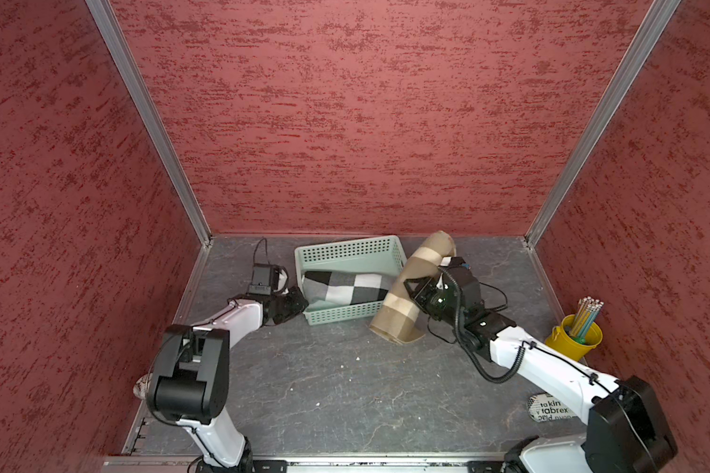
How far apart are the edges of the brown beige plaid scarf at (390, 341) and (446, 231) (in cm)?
32.1
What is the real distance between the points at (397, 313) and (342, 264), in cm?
40.5
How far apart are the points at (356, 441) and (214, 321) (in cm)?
47.4
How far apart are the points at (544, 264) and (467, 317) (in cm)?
74.4
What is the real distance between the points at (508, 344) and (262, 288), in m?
0.512
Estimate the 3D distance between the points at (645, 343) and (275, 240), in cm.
108.3
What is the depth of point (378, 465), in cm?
78.7
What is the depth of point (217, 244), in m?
1.216
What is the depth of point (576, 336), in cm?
88.2
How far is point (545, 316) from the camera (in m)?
1.040
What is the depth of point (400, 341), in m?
0.777
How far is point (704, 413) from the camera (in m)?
0.659
